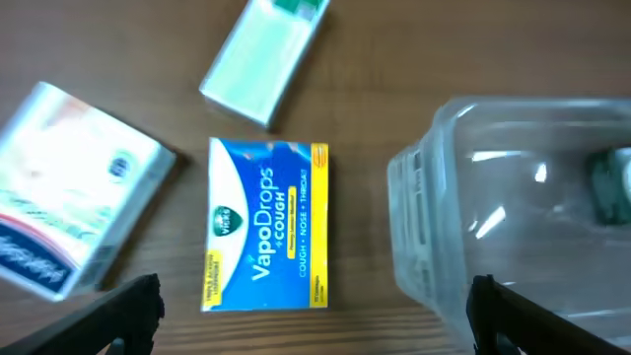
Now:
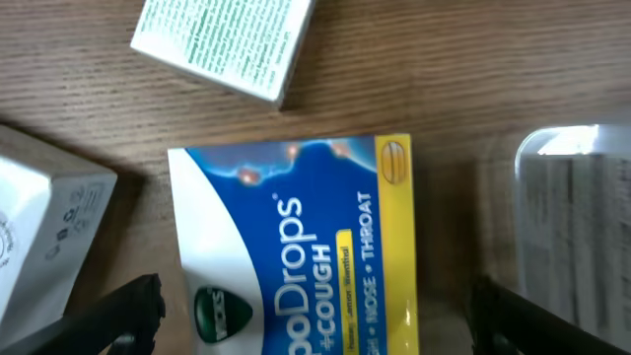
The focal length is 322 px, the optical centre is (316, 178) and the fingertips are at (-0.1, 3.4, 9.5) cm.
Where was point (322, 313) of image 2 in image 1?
[278, 227]
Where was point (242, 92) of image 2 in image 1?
[249, 117]
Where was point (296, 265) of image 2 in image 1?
[267, 201]
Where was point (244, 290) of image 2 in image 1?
[239, 210]
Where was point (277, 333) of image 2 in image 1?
[253, 235]
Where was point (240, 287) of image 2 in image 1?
[237, 208]
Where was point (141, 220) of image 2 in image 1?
[183, 181]
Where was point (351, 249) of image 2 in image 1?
[295, 196]
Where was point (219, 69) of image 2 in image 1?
[240, 106]
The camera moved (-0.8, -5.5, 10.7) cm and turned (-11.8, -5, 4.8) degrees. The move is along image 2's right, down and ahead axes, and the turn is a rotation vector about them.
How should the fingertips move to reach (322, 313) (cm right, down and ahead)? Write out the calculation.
Match in image 1: (278, 227)
Lens distortion: small
With the camera's turn undone = (278, 227) rotated by (11.8, 5, -4.8) degrees = (308, 162)
Disparity in y = 162 - 313 = -151 px
Pixels from centre = 162 - 178 = -16 px
Depth = (focal length · move down - pixels from centre · move ahead) / disparity = (322 · (-5.5) - (-16) · 10.7) / (-151) = (-1771 - (-171.2)) / (-151) = -1599.8 / (-151) = 10.6 cm
Right of the camera = (x - centre x) · depth / focal length = (322 - 316) · 10.6 / 322 = 0.2 cm
Down from the camera = (y - centre y) · depth / focal length = (313 - 178) · 10.6 / 322 = 4.4 cm
Offset = (right, down, depth) - fingertips = (0.2, 4.4, 10.6) - (-0.1, 3.4, 9.5) = (0.3, 1.0, 1.1) cm
Between the fingers? maybe
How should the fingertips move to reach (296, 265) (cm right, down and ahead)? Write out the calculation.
Match in image 1: (267, 201)
Lens distortion: small
With the camera's turn undone = (267, 201) rotated by (11.8, 5, -4.8) degrees = (295, 137)
Disparity in y = 137 - 265 = -128 px
Pixels from centre = 137 - 178 = -41 px
Depth = (focal length · move down - pixels from centre · move ahead) / disparity = (322 · (-5.5) - (-41) · 10.7) / (-128) = (-1771 - (-438.7)) / (-128) = -1332.3 / (-128) = 10.4 cm
Right of the camera = (x - centre x) · depth / focal length = (296 - 316) · 10.4 / 322 = -0.6 cm
Down from the camera = (y - centre y) · depth / focal length = (265 - 178) · 10.4 / 322 = 2.8 cm
Offset = (right, down, depth) - fingertips = (-0.6, 2.8, 10.4) - (-0.1, 3.4, 9.5) = (-0.5, -0.6, 0.9) cm
Between the fingers? maybe
